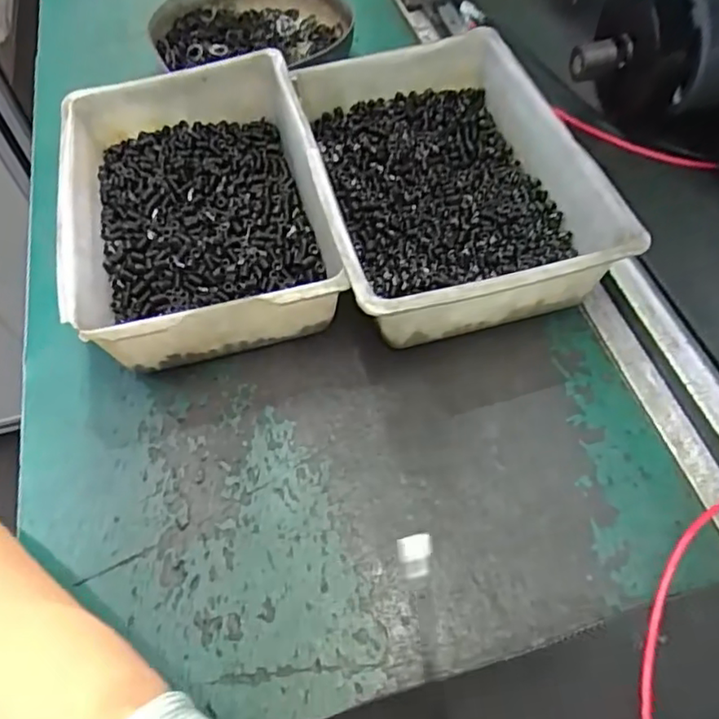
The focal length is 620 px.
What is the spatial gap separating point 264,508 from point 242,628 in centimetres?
5.2

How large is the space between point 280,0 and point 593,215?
325 millimetres

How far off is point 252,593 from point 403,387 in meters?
0.120

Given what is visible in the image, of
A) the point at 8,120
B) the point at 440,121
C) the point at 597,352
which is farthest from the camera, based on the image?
the point at 8,120

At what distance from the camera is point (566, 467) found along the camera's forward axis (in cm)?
28.2

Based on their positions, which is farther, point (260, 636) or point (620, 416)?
point (620, 416)

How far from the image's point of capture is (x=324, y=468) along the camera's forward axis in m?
0.291

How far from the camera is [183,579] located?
269 mm

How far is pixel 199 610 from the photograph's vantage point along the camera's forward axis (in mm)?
261

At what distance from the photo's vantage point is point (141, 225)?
1.140 feet

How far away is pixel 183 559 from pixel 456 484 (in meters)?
0.127

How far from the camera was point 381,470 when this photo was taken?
287 mm

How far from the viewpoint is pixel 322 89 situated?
0.376 meters

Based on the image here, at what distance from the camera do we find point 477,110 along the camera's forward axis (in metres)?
0.386

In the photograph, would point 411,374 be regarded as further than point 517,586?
Yes

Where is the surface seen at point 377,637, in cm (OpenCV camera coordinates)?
(0.7, 11.2, 24.9)

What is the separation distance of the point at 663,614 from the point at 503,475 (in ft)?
0.268

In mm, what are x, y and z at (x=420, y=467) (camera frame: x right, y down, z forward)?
(28, 51, 288)

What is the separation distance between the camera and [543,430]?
29.2 centimetres

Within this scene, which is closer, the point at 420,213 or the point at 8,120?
the point at 420,213

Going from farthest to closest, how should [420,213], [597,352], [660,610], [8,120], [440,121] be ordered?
[8,120] > [440,121] > [420,213] > [597,352] > [660,610]

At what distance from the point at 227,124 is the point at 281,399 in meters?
0.205

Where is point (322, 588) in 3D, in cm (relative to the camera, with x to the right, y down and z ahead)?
(-1.6, 9.8, 26.2)
